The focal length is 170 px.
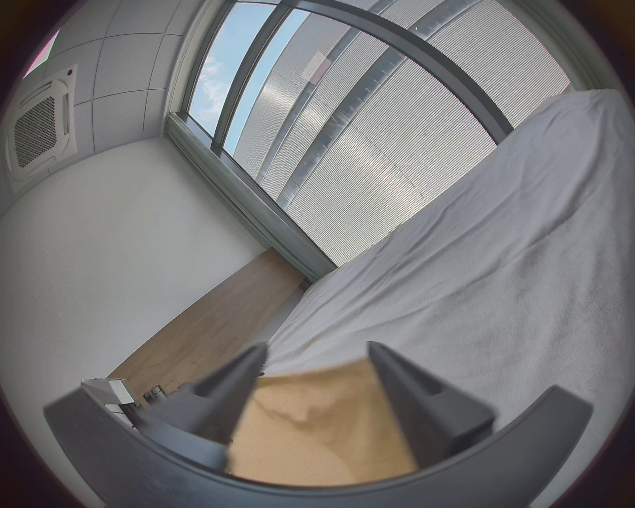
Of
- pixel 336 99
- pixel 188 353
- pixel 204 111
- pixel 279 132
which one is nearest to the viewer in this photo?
pixel 188 353

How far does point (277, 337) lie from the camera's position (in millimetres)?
877

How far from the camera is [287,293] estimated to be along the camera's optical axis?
4.137ft

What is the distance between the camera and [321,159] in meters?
1.03

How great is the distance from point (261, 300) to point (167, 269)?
2.250ft

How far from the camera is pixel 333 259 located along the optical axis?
1336 millimetres

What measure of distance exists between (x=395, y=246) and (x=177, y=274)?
4.241ft

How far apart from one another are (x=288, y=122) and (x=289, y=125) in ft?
0.07

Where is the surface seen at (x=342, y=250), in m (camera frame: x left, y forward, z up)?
(-0.189, 1.266, 0.026)

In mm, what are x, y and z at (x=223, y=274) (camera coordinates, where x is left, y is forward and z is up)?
(683, 1149, -145)

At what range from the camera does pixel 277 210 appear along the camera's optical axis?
135.2cm

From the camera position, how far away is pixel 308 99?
2.833 feet

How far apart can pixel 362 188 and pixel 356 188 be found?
0.04m

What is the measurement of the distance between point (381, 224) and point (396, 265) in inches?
23.63

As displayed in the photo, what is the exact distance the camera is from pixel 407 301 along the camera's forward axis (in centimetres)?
33.4

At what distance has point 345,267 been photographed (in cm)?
105.9

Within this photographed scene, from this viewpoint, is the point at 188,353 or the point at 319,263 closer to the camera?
the point at 188,353

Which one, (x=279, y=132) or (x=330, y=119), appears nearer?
(x=330, y=119)

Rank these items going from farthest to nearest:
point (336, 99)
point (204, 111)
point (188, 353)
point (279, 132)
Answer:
1. point (204, 111)
2. point (279, 132)
3. point (336, 99)
4. point (188, 353)

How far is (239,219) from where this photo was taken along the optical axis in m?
1.45

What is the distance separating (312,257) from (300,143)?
82.2 centimetres

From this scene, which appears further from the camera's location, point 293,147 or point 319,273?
point 319,273

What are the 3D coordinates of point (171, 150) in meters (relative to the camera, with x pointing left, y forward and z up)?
(1.625, 1.366, 1.150)
